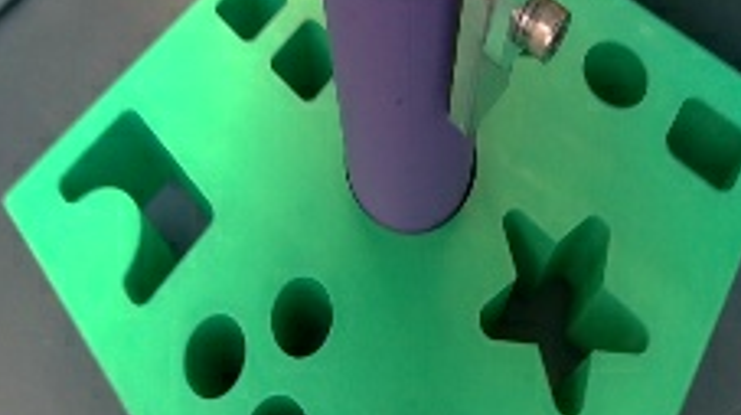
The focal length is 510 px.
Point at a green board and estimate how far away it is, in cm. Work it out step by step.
Location: (272, 348)
Edges: (74, 128), (689, 377)
Span in pixels = sqrt((689 - 74)^2 + (377 - 128)^2) = 663 px
Physical span: about 24.6 cm
Depth = focal length * physical span / span in pixels = 510 * 24.6 / 663 = 18.9 cm
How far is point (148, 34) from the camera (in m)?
0.30
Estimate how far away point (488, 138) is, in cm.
20.6
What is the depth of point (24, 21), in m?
0.32
